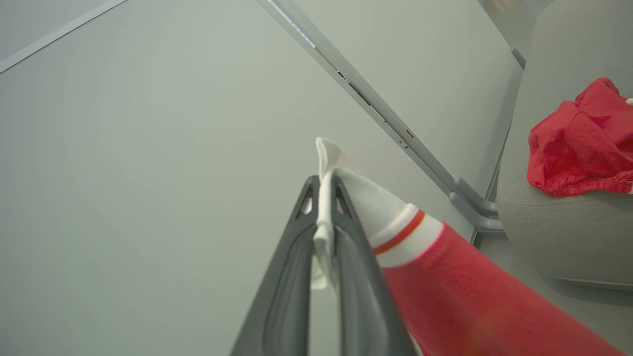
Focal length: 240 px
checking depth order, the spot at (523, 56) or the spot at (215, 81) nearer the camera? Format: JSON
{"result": "spot at (215, 81)"}
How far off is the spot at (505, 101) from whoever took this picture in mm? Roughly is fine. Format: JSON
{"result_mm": 1069}
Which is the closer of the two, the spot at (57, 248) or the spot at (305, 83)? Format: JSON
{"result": "spot at (57, 248)"}
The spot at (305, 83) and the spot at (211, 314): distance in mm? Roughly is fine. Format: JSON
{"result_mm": 568}
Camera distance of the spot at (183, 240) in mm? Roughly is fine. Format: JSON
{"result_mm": 451}
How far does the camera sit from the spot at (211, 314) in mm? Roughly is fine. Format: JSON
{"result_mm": 451}
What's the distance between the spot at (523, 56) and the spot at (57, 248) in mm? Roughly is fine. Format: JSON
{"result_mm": 1806}
